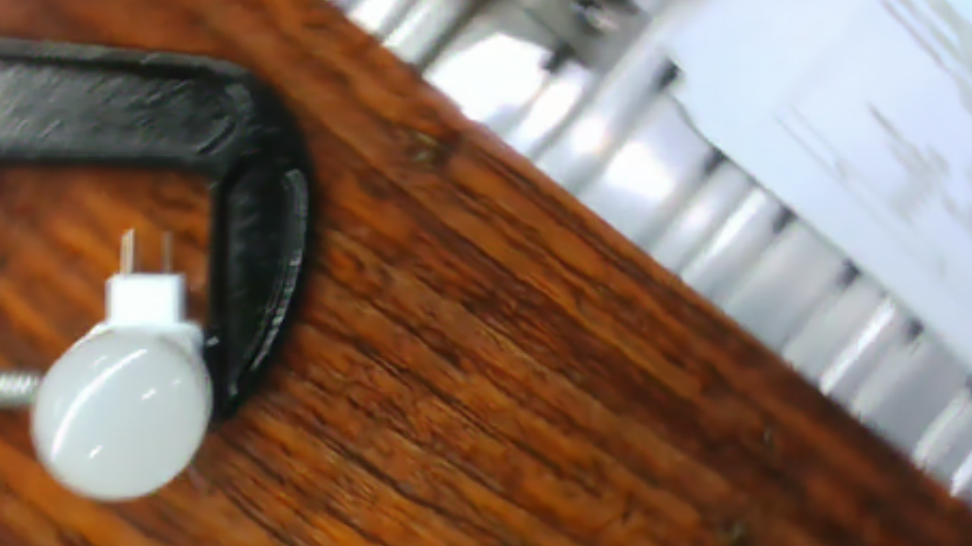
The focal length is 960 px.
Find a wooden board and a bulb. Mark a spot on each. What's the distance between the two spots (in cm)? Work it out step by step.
Wooden board: at (523, 437), depth ≈ 40.7 cm
Bulb: at (123, 397), depth ≈ 28.3 cm
Offset across the image ≈ 14.2 cm
Depth offset = 40.7 - 28.3 = 12.4 cm
Straight-line distance = sqrt(offset across the image^2 + depth offset^2) = sqrt(14.2^2 + 12.4^2) = 18.9 cm
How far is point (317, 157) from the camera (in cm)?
38.8
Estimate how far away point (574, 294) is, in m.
0.404
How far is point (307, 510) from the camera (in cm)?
40.0
